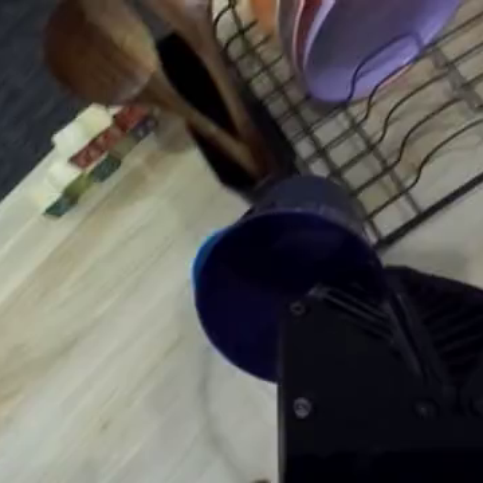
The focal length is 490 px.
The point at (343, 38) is eight centimetres above the tabletop.
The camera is forty-eight centimetres above the tabletop.
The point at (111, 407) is zero centimetres above the tabletop.
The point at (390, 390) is thirty-seven centimetres above the tabletop.
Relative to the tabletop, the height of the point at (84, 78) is nineteen centimetres.
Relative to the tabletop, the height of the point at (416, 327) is thirty-five centimetres.
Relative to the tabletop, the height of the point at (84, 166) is four centimetres.
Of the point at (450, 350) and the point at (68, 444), the point at (450, 350) is higher.
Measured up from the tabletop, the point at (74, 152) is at six centimetres.
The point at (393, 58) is three centimetres above the tabletop.
